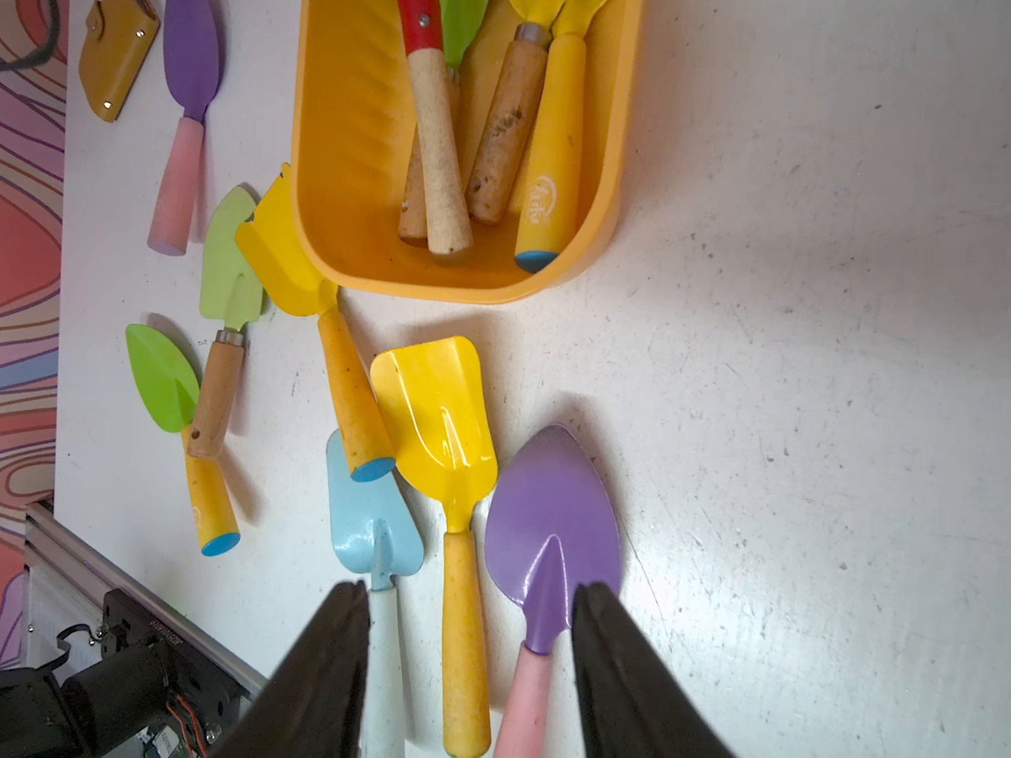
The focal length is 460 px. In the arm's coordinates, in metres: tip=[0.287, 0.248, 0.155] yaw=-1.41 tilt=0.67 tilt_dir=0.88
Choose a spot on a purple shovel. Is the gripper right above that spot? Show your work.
Purple shovel: at (552, 509)
Spot straight below the gripper: (621, 468)
Error right in the picture ≈ -0.032 m
Error up in the picture ≈ -0.020 m
Picture right, in the arm's axes = (cos(yaw), sin(yaw)) = (cos(-1.41), sin(-1.41)) = (0.160, -0.987)
Picture up, in the arm's axes = (-sin(yaw), cos(yaw)) = (0.987, 0.160)
Move = error right × picture right + error up × picture up = -0.032 × (0.160, -0.987) + (-0.020) × (0.987, 0.160) = (-0.025, 0.028) m
New position = tip + move = (0.287, 0.248) + (-0.025, 0.028) = (0.262, 0.276) m
Length of the move = √((-0.025)² + 0.028²) = 0.038 m
Lined up (within 0.02 m)? 0.038 ≥ 0.02, so no
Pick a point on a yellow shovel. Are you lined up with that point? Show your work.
Yellow shovel: at (438, 424)
Spot straight below the gripper: (621, 468)
Error right in the picture ≈ -0.100 m
Error up in the picture ≈ 0.014 m
Picture right, in the arm's axes = (cos(yaw), sin(yaw)) = (cos(-1.41), sin(-1.41)) = (0.160, -0.987)
Picture up, in the arm's axes = (-sin(yaw), cos(yaw)) = (0.987, 0.160)
Move = error right × picture right + error up × picture up = -0.100 × (0.160, -0.987) + 0.014 × (0.987, 0.160) = (-0.002, 0.101) m
New position = tip + move = (0.287, 0.248) + (-0.002, 0.101) = (0.285, 0.349) m
Length of the move = √((-0.002)² + 0.101²) = 0.101 m
Lined up (within 0.02 m)? 0.101 ≥ 0.02, so no
